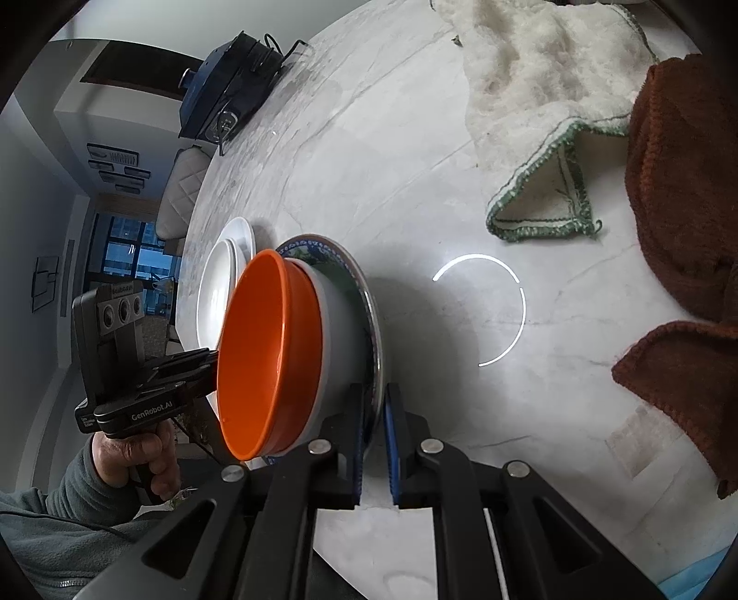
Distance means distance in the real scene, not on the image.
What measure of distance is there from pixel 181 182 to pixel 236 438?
1418 millimetres

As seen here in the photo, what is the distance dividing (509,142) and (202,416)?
12.298ft

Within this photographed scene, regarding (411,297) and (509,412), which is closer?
(509,412)

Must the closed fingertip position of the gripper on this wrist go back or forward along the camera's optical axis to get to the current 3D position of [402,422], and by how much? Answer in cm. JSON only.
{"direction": "back", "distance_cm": 3.7}

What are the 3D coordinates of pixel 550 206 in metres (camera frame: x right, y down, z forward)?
(0.082, -0.052, 0.103)

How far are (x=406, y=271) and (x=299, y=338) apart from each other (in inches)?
3.41

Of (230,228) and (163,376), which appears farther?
(230,228)

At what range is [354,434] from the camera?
0.085 metres

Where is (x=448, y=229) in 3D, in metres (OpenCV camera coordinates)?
(0.043, -0.050, 0.148)

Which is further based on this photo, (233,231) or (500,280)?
(233,231)

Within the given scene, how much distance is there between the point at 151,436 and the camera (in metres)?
0.169

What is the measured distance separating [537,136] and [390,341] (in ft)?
0.440

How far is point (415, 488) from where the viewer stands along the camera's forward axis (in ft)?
0.219

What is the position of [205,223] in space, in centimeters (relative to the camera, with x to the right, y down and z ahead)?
(-39.6, -23.2, 57.2)

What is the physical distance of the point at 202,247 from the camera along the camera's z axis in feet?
1.822

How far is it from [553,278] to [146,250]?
564.8 cm

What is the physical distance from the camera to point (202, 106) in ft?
1.368

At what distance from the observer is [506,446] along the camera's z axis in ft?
0.373

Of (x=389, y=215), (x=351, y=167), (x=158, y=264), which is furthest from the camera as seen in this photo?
(x=158, y=264)

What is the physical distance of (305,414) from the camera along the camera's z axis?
10.8 cm

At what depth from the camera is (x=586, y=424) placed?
0.293 ft

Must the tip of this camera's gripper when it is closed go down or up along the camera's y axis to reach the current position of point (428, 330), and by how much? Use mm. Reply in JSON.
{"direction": "up", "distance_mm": 31}

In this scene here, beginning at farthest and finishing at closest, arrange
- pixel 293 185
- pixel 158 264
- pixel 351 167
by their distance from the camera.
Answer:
pixel 158 264, pixel 293 185, pixel 351 167

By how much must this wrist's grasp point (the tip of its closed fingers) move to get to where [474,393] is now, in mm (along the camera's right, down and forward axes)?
(49, -1, 0)

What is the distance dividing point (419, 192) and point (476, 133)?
2.18 inches

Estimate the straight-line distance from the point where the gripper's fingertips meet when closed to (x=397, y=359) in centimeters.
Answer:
3.9

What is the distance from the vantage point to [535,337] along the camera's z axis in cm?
11.2
